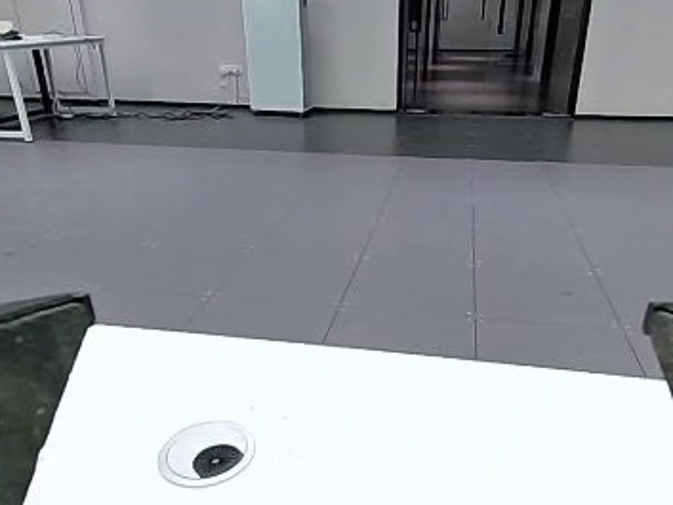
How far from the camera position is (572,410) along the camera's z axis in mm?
392

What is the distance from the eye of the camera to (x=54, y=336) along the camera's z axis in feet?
0.29

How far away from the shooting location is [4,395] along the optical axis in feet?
0.25

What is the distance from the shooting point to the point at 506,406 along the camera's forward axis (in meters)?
0.40

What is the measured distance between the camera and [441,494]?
0.33 meters

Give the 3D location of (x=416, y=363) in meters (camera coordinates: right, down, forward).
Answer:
(0.064, 0.088, 0.451)

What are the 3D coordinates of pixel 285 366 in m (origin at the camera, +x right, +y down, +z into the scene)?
(-0.040, 0.090, 0.455)

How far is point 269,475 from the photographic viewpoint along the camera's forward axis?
1.146 ft

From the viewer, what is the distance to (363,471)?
1.142 ft

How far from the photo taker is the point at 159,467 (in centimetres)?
35.8

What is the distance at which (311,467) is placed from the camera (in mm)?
353

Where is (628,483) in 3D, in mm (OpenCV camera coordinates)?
(173, 137, 329)
